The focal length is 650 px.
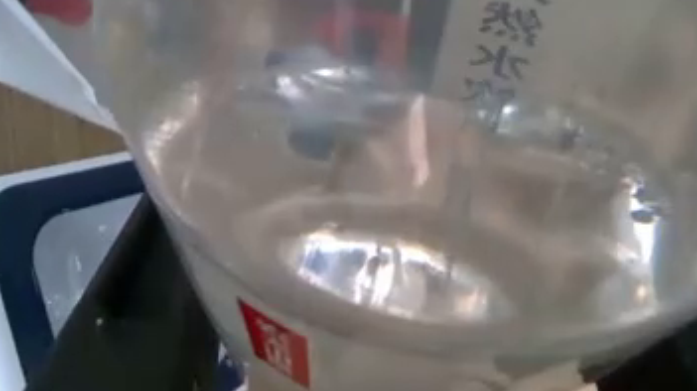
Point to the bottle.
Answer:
(461, 173)

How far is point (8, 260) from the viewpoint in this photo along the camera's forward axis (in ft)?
0.53

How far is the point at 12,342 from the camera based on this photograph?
0.16 meters

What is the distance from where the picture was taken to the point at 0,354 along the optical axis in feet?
0.51

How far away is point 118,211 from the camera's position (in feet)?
0.65

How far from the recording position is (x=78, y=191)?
183 mm
